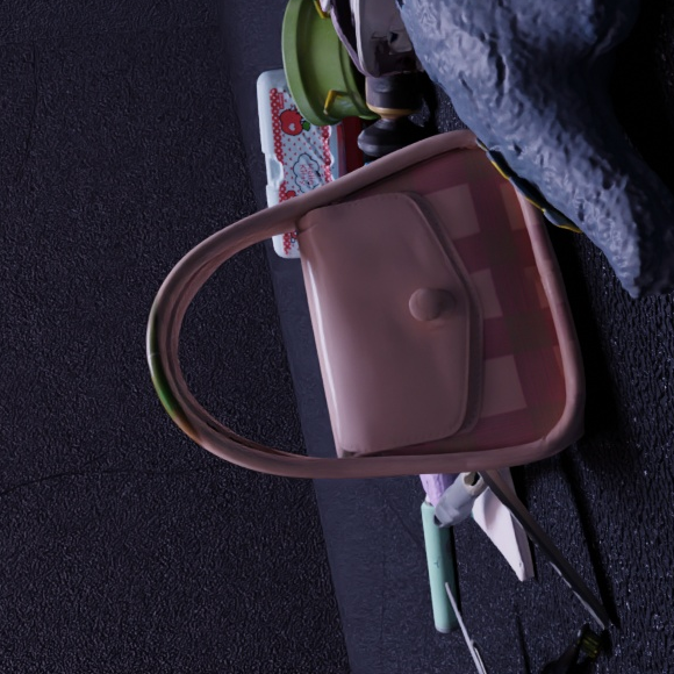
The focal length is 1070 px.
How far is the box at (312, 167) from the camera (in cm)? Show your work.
Opposite edges: (280, 69), (293, 258)
Actual span ≈ 19.5 cm
Span in pixels = √((293 − 280)² + (258 − 69)²) = 189 px
Depth = focal length × actual span / span in pixels = 1070 × 19.5 / 189 = 110.4 cm
